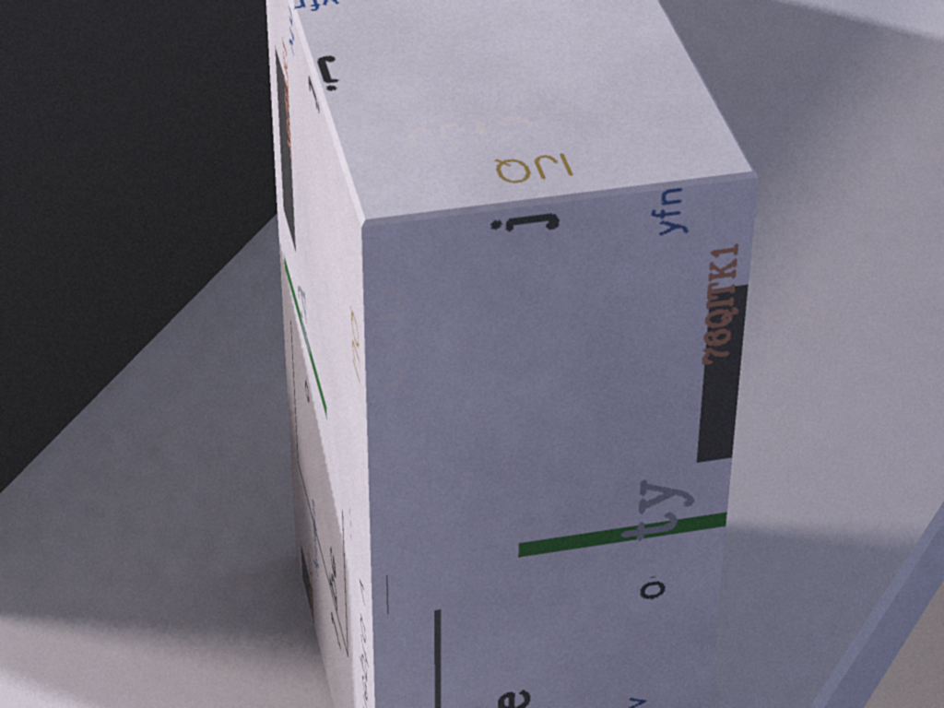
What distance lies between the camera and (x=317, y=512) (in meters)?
0.49

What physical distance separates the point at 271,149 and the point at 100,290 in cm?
7.9

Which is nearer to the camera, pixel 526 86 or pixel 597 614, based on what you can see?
pixel 526 86

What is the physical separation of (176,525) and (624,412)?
0.17 m

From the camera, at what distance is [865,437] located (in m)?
0.58

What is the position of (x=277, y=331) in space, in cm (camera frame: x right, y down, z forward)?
(-4.8, -0.6, 61.3)

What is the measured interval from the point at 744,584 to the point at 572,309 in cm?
16.4

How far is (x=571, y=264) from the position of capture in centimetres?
39.0

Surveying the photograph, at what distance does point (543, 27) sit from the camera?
16.60 inches

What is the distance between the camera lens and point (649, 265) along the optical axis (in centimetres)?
39.4

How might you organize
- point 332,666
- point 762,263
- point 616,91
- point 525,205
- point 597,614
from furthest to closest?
point 762,263 > point 332,666 > point 597,614 > point 616,91 > point 525,205

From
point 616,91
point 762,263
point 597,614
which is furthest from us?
point 762,263

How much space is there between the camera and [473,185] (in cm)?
38.4

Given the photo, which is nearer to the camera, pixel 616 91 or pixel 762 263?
pixel 616 91

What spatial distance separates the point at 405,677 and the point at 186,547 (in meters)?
0.12

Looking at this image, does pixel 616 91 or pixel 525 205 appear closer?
pixel 525 205

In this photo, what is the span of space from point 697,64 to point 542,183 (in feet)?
1.10

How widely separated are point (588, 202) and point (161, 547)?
201 millimetres

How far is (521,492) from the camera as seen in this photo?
0.42m

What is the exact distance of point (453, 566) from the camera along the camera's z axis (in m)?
0.42

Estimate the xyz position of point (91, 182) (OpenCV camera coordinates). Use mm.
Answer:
(-86, -39, 561)

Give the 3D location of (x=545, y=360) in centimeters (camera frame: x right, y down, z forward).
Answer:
(1.2, 0.1, 40.1)

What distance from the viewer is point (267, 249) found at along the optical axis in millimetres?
640
